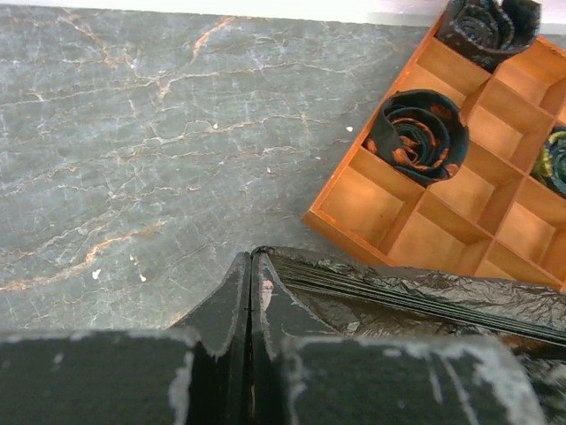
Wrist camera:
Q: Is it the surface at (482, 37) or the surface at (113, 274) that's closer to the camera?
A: The surface at (113, 274).
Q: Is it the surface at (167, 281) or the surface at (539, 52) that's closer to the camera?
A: The surface at (167, 281).
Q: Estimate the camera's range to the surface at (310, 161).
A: Around 44 cm.
